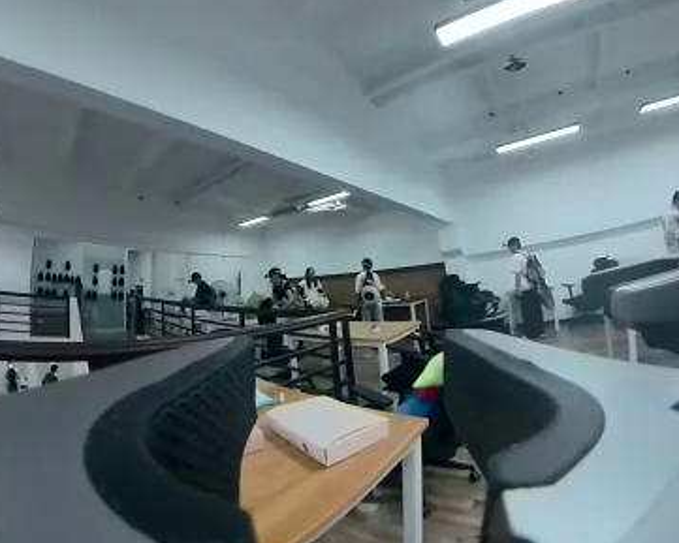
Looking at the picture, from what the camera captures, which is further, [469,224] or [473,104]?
[469,224]

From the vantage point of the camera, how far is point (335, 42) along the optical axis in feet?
7.435

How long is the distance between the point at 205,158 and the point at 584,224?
6687mm

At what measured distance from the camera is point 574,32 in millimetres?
1627

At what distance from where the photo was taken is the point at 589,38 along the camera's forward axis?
1.811m

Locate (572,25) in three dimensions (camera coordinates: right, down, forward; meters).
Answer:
(2.364, -2.282, 1.605)

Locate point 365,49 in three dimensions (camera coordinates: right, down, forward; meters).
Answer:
(0.267, -2.296, 2.371)

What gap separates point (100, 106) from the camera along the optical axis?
1046 millimetres

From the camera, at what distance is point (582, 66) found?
2.263 metres

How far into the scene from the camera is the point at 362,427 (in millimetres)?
823

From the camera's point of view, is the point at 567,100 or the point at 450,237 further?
the point at 450,237

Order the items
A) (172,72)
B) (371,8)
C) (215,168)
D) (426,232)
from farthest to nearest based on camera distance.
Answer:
(426,232) → (215,168) → (371,8) → (172,72)

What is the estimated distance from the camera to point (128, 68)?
1.030 metres

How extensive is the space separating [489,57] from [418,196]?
209.6 centimetres

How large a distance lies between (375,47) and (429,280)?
4.507 metres

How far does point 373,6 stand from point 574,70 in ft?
9.177

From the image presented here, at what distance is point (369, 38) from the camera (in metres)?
2.224

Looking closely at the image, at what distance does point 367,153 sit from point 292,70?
3.988 ft

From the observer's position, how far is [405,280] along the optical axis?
6082 mm

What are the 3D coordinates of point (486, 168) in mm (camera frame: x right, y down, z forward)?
(2781, -1843, 4708)

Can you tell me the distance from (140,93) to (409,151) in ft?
11.786

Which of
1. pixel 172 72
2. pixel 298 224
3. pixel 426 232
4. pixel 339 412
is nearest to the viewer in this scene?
pixel 339 412

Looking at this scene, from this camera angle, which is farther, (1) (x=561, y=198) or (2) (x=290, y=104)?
(1) (x=561, y=198)
